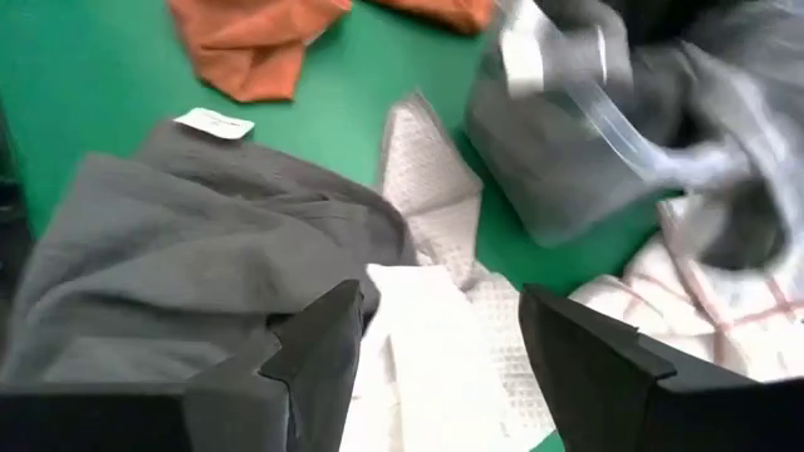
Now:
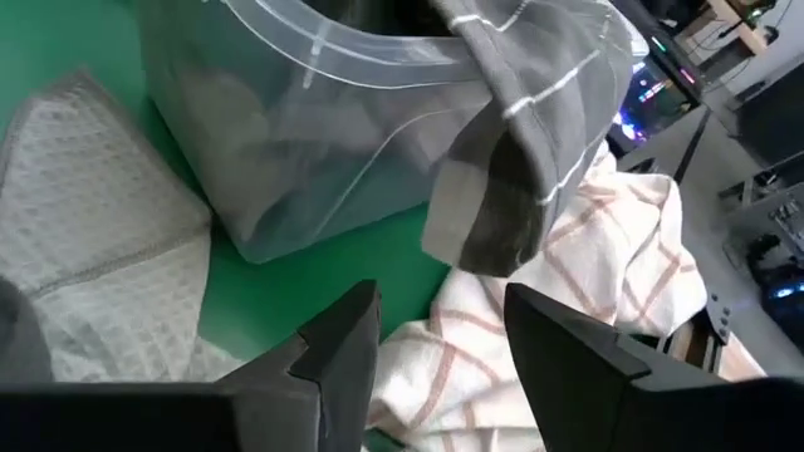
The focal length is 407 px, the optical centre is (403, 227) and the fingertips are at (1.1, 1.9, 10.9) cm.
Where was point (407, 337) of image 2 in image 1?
[603, 282]
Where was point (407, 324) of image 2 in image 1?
[603, 275]
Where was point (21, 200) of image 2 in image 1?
[396, 168]
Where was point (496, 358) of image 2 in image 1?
[674, 314]
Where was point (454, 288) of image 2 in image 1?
[644, 260]
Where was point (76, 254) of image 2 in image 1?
[417, 199]
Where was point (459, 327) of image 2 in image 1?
[646, 285]
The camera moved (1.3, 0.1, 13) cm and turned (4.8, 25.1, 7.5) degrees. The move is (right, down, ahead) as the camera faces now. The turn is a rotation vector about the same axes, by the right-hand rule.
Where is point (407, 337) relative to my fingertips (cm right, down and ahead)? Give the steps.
In image 1: (603, 282)
Lens distortion: small
Without the rotation = (603, 282) rotated by (-4.8, -25.1, -7.5) degrees = (419, 297)
Parallax in y = 297 − 337 = -40 px
Pixels from centre = 297 − 227 = 70 px
Depth = (focal length × move down − pixels from centre × move ahead) ÷ parallax = (407 × 0.1 − 70 × 13) ÷ (-40) = (40.7 − 910) ÷ (-40) = -869.3 ÷ (-40) = 21.7 cm
Right of the camera = (x − centre x) × depth ÷ focal length = (407 − 403) × 21.7 ÷ 407 = 0.2 cm
Down from the camera = (y − centre y) × depth ÷ focal length = (337 − 227) × 21.7 ÷ 407 = 5.9 cm
From the fingertips = (right, down, depth) − fingertips = (0.2, 5.9, 21.7) − (1.1, 1.9, 10.9) = (-0.9, 4.0, 10.8) cm
Between the fingers? no
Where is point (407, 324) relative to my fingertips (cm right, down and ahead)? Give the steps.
In image 1: (603, 275)
Lens distortion: small
Without the rotation = (603, 275) rotated by (-4.8, -25.1, -7.5) degrees = (418, 290)
Parallax in y = 290 − 324 = -34 px
Pixels from centre = 290 − 227 = 63 px
Depth = (focal length × move down − pixels from centre × move ahead) ÷ parallax = (407 × 0.1 − 63 × 13) ÷ (-34) = (40.7 − 819) ÷ (-34) = -778.3 ÷ (-34) = 22.9 cm
Right of the camera = (x − centre x) × depth ÷ focal length = (407 − 403) × 22.9 ÷ 407 = 0.2 cm
Down from the camera = (y − centre y) × depth ÷ focal length = (324 − 227) × 22.9 ÷ 407 = 5.5 cm
From the fingertips = (right, down, depth) − fingertips = (0.2, 5.5, 22.9) − (1.1, 1.9, 10.9) = (-0.9, 3.6, 12.0) cm
Between the fingers? no
